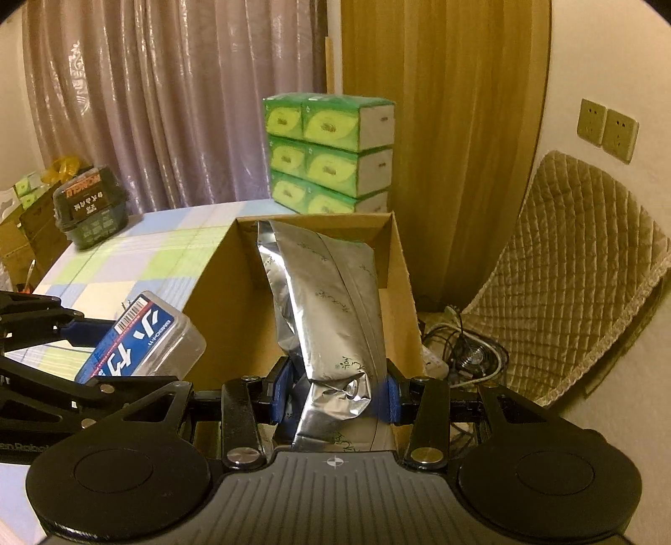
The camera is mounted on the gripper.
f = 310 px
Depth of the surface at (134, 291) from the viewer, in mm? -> 491 mm
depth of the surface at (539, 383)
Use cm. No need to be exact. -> 55 cm
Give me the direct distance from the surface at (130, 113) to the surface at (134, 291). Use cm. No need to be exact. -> 125 cm
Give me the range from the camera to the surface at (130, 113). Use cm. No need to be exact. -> 112 cm
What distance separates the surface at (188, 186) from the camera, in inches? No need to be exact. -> 58 in
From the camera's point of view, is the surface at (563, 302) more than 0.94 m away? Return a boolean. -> false
